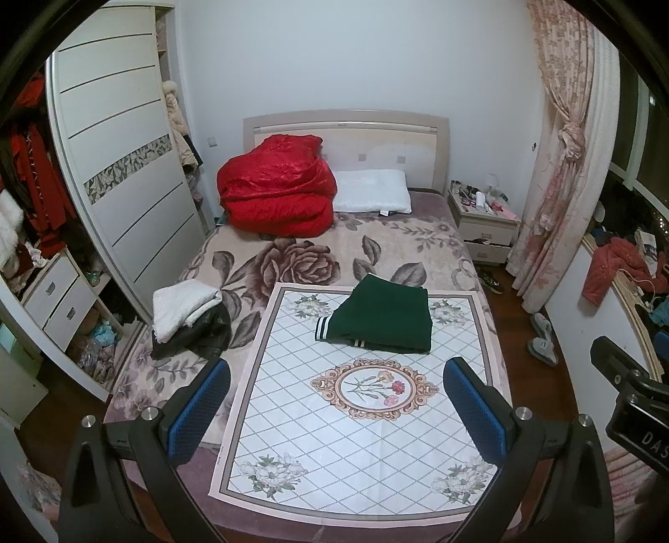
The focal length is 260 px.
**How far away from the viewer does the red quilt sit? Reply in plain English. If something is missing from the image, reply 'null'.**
In this image, the depth of the red quilt is roughly 44.0 inches.

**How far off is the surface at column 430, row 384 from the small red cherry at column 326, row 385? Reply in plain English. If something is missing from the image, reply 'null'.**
null

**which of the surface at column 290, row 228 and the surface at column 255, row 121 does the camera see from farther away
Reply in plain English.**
Of the surface at column 290, row 228 and the surface at column 255, row 121, the one sitting further away is the surface at column 255, row 121.

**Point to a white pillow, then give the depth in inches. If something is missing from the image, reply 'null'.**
column 372, row 192, 54.7 inches

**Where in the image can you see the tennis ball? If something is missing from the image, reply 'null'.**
null

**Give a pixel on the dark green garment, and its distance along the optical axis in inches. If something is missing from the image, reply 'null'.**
column 383, row 315, 31.3 inches

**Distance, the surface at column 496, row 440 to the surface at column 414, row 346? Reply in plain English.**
The Euclidean distance from the surface at column 496, row 440 to the surface at column 414, row 346 measures 27.1 inches.

